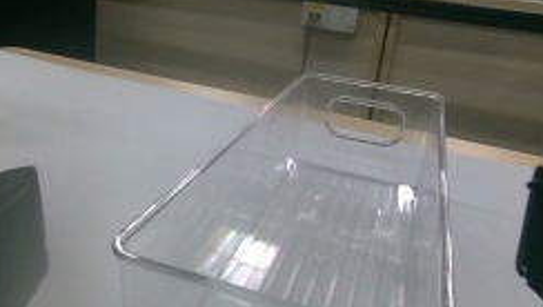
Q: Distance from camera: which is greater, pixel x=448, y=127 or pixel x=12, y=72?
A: That's pixel x=448, y=127.
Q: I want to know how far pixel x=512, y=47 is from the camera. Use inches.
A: Roughly 55.1 inches.
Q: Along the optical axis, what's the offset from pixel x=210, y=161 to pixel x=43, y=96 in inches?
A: Around 10.5 inches, I think.
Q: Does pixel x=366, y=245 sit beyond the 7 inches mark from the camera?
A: yes
